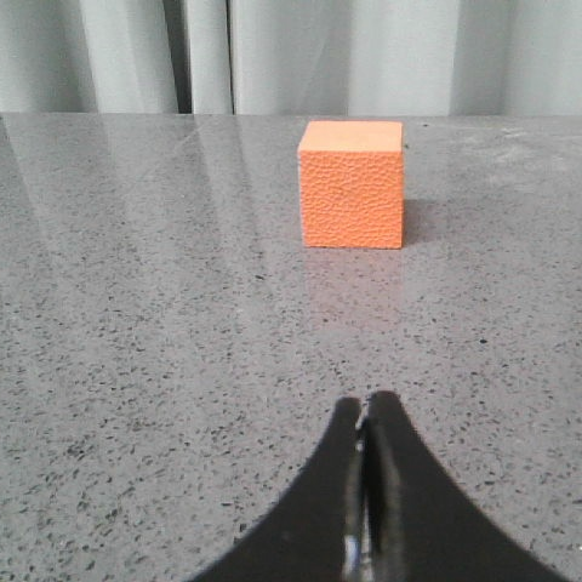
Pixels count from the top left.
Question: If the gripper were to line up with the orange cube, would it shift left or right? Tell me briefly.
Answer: Left, no doubt.

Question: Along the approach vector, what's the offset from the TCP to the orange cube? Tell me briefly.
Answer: About 0.241 m.

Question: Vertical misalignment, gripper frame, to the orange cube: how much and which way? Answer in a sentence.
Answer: You need 0.002 m up.

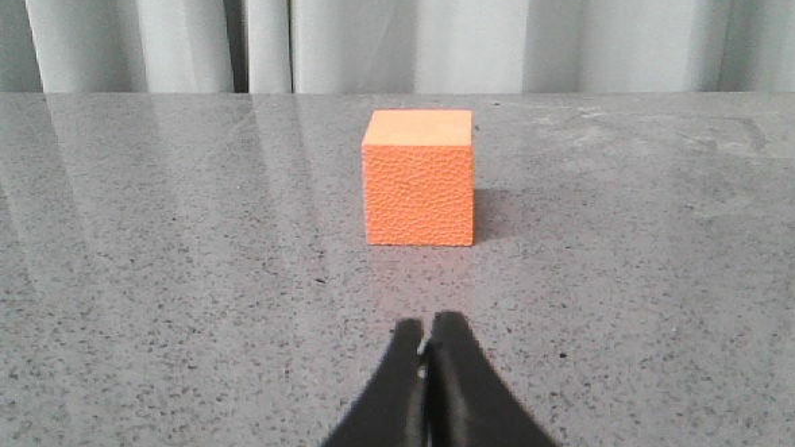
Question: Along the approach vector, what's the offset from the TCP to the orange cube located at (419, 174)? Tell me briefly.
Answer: About 0.239 m.

